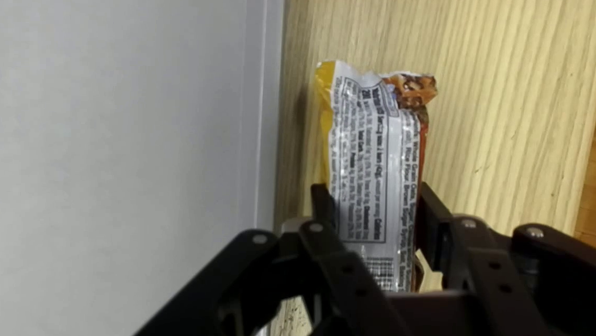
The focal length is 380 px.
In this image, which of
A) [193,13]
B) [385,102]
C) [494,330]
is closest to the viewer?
[494,330]

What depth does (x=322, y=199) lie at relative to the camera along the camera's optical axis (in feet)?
0.495

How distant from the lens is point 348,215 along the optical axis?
0.151m

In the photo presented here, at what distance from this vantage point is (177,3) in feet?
0.629

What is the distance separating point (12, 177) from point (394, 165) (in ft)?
0.628

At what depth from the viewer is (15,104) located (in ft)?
0.638

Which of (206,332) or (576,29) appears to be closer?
(206,332)

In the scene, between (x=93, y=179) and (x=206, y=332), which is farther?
(x=93, y=179)

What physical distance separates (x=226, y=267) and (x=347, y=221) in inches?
2.39

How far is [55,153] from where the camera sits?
19.7 centimetres

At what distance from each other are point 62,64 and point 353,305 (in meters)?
0.190

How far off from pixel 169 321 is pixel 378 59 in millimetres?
161

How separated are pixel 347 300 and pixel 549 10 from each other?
0.657 ft

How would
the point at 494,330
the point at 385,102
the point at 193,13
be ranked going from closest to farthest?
1. the point at 494,330
2. the point at 385,102
3. the point at 193,13

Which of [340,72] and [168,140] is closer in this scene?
[340,72]

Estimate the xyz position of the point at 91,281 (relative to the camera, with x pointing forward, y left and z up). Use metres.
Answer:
(0.204, 0.109, -0.060)

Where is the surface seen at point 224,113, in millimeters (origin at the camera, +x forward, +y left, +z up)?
(198, 38, 28)

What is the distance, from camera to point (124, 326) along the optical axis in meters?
0.207

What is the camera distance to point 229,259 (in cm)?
10.9

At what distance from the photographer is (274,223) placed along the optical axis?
19.1 cm

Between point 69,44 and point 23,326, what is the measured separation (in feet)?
0.493

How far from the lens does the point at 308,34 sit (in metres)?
0.197

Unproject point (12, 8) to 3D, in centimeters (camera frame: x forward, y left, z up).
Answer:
(19.0, 14.2, 7.9)
